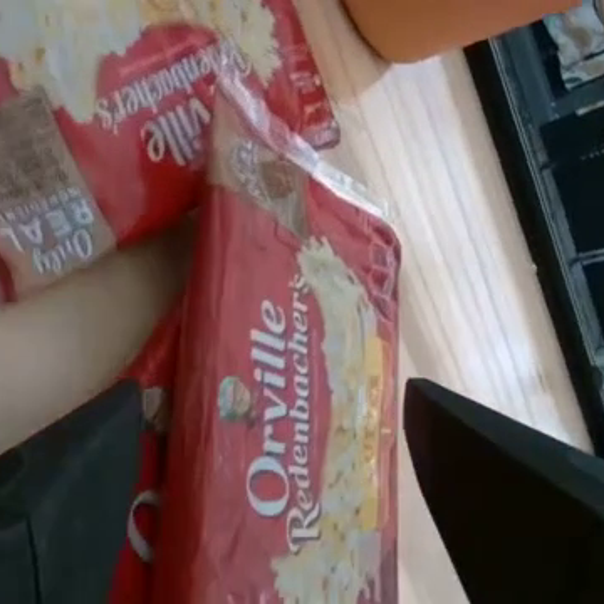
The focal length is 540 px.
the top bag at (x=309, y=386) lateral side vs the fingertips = right
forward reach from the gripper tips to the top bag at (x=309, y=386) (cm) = 4
